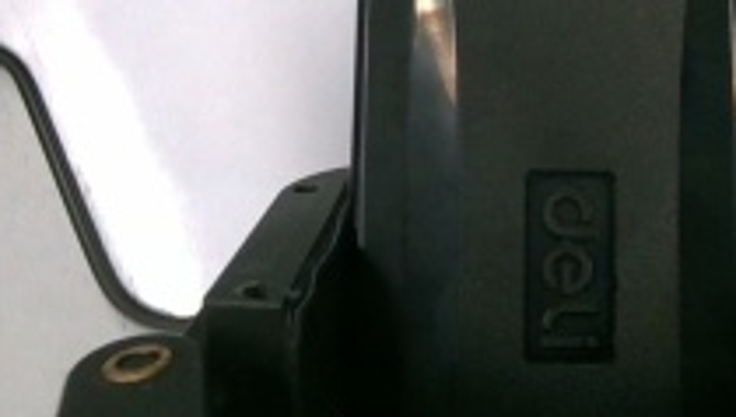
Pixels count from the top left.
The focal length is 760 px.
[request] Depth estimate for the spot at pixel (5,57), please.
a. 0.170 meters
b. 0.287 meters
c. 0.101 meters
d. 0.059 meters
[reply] a
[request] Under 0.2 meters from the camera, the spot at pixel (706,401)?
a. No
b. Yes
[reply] b
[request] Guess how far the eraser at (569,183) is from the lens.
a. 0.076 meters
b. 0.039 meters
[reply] a
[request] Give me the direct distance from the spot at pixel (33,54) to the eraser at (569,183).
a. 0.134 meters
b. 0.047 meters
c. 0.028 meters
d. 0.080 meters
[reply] a
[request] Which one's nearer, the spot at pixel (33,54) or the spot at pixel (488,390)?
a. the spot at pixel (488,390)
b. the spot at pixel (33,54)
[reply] a
